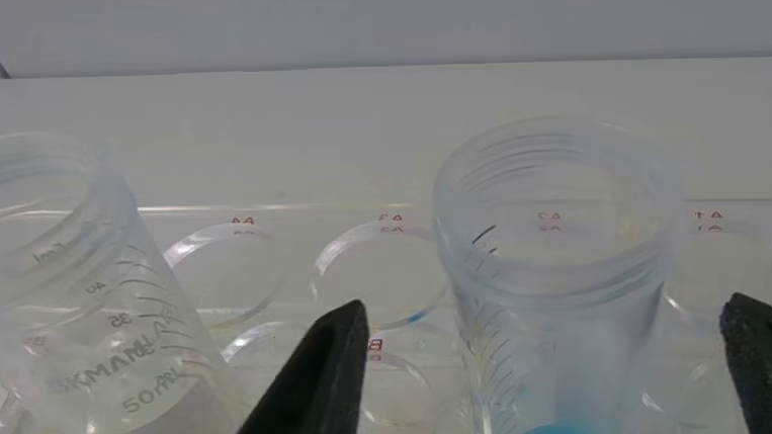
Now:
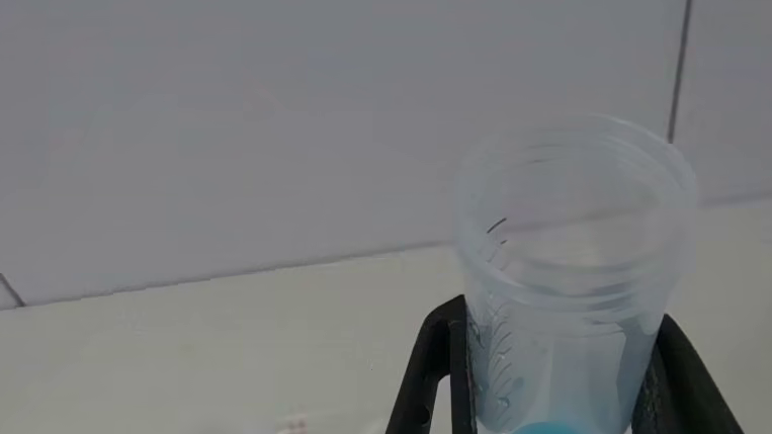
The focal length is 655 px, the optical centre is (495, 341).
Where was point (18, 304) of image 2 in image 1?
[2, 75]
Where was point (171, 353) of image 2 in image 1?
[160, 149]
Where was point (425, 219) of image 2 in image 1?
[496, 19]
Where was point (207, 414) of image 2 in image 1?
[187, 224]
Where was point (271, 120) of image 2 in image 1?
out of view
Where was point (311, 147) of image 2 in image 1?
out of view
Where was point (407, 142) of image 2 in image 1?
out of view
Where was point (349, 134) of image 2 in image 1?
out of view
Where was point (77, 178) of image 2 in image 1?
out of view
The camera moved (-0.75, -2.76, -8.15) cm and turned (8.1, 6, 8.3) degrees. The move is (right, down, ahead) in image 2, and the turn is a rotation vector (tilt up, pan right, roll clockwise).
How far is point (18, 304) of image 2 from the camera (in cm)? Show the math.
Match in image 1: (2, 75)
Lens distortion: small
With the camera's turn undone = (2, 75) rotated by (-8.1, -6, -8.3) degrees = (-121, 240)
Shift in x = -121 − 18 = -139 px
Pixels from centre = -121 − 495 = -616 px
Depth = (focal length × move right − pixels from centre × move ahead) / shift = (655 × (-0.75) − (-616) × (-8.15)) / (-139) = (-491.25 − 5020.4) / (-139) = -5511.65 / (-139) = 39.7 cm
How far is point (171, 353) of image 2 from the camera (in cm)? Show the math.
Match in image 1: (160, 149)
Lens distortion: small
With the camera's turn undone = (160, 149) rotated by (-8.1, -6, -8.3) degrees = (60, 294)
Shift in x = 60 − 171 = -111 px
Pixels from centre = 60 − 495 = -435 px
Depth = (focal length × move right − pixels from centre × move ahead) / shift = (655 × (-0.75) − (-435) × (-8.15)) / (-111) = (-491.25 − 3545.25) / (-111) = -4036.5 / (-111) = 36.4 cm
